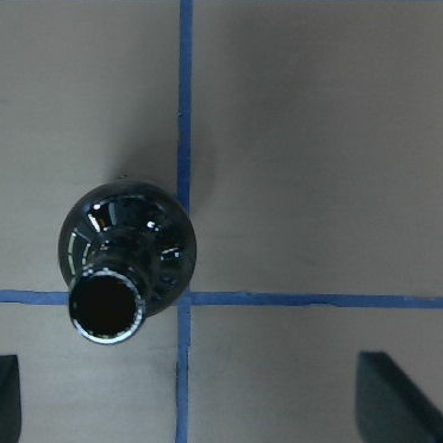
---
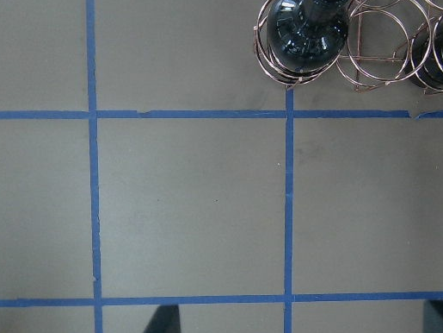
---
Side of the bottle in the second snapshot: right.
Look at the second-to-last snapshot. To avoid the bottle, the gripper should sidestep right.
